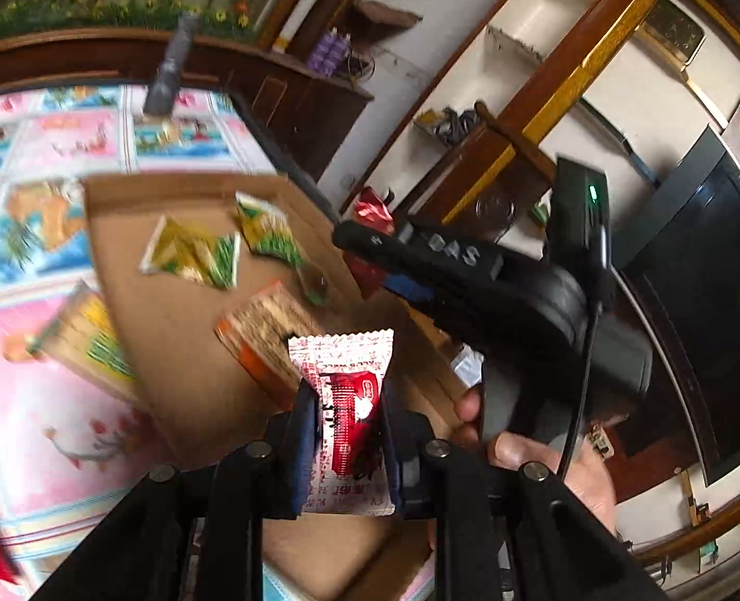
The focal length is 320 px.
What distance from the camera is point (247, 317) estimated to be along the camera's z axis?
18.0cm

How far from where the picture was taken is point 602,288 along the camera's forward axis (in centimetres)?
10.5

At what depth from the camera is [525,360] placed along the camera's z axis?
13.0 centimetres

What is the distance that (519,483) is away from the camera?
6.5cm

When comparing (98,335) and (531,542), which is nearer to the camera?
(531,542)

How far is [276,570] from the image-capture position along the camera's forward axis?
11.7 centimetres

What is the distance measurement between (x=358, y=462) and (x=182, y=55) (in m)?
0.465

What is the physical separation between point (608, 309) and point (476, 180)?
1.167 m

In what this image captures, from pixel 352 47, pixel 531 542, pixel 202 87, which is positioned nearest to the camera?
pixel 531 542

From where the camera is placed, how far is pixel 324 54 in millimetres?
1079

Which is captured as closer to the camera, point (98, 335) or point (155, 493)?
point (155, 493)

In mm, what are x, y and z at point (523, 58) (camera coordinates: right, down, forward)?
(628, -956, 900)

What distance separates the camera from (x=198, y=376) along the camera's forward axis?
15.8cm

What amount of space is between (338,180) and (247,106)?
4.142 feet

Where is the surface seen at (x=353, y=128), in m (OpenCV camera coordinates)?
(-0.075, -0.910, 1.535)

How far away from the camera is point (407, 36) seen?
1196 mm
